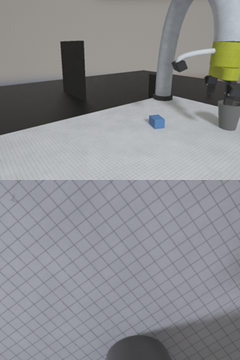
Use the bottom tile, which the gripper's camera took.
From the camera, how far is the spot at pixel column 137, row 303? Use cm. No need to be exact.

It's 21 cm away.

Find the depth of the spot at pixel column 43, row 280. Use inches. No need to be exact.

Looks like 8 in.

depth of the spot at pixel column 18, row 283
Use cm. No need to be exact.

20 cm from the camera.

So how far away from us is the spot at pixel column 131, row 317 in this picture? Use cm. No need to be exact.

It's 22 cm away.

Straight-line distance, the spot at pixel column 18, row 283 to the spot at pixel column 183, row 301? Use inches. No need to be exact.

Approximately 4 in.

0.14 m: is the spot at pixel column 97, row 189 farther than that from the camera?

Yes

